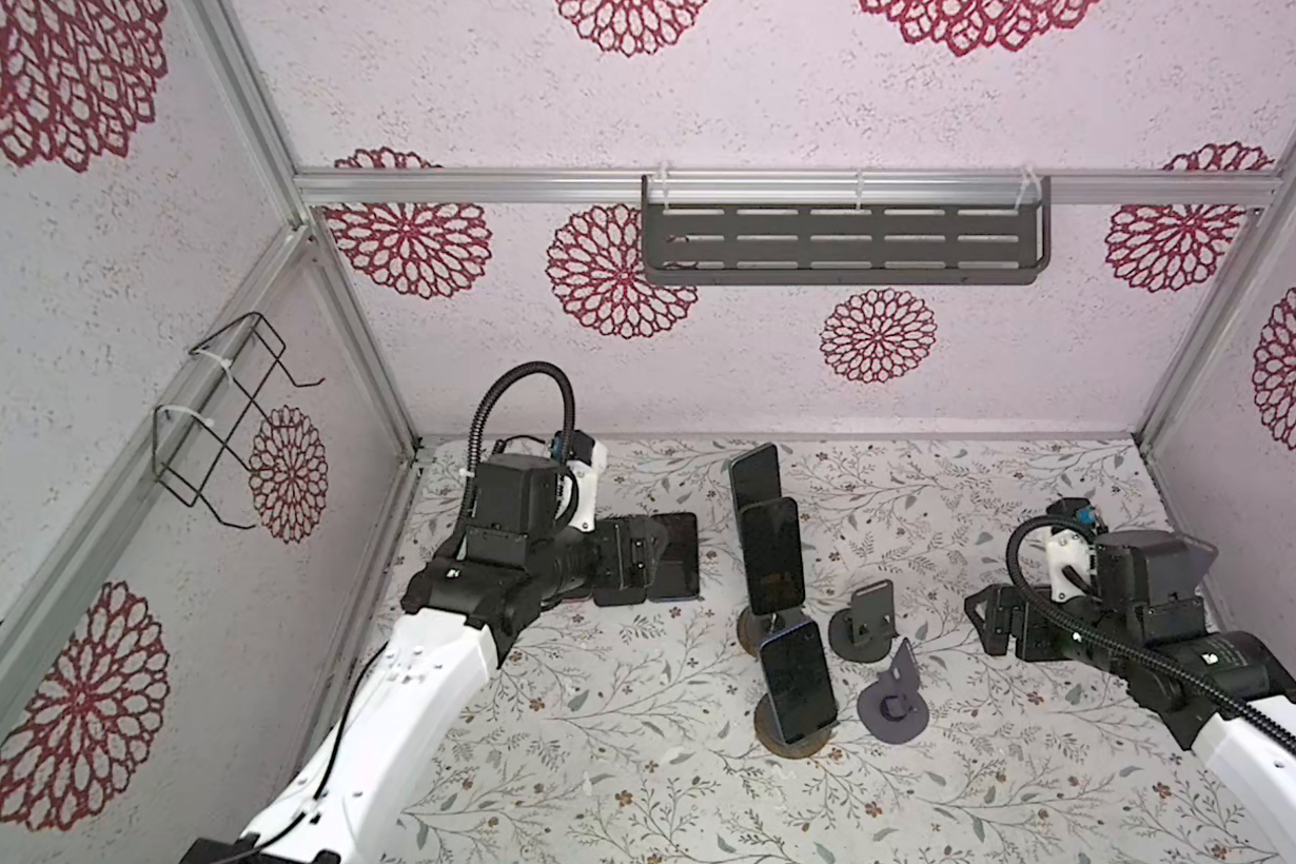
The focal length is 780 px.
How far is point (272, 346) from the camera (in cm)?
86.5
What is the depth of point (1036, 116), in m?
0.904
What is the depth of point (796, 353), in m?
1.174
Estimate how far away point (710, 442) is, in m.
1.240
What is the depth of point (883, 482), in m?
1.192
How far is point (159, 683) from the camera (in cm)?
75.9
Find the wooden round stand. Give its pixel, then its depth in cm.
(813, 741), 91.4 cm
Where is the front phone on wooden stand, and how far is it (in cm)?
(796, 669), 82.6 cm
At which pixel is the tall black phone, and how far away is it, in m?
(774, 558), 0.950 m
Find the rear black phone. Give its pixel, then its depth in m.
(757, 475), 1.005 m
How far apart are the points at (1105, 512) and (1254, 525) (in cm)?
18.5
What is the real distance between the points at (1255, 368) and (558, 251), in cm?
93.9
